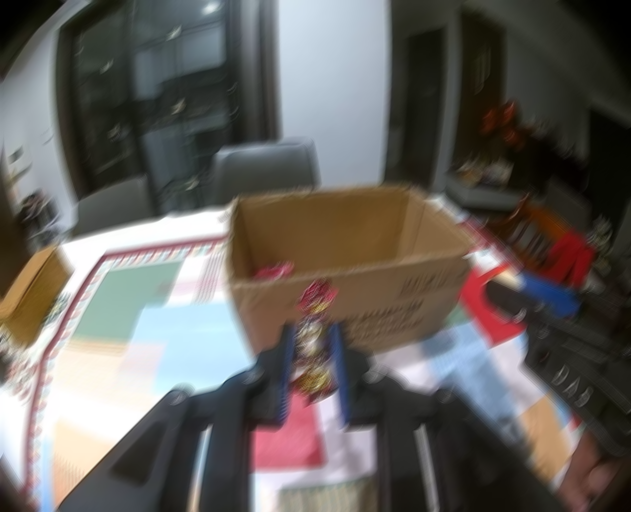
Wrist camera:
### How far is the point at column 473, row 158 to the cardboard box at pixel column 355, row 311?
2682 mm.

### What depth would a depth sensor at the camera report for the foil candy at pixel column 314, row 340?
106 mm.

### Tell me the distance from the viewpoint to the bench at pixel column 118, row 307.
325 mm.

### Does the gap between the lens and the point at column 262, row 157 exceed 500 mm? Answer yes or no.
Yes.

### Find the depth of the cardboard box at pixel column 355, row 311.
200 mm.

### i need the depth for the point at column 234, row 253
209 mm.

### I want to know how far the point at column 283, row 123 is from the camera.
1084 mm.

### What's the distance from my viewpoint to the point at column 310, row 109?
1048 mm.

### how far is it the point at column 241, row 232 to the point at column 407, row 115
3433 mm.

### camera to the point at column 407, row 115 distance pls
2664 mm.

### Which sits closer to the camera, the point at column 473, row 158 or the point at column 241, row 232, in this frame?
The point at column 241, row 232.

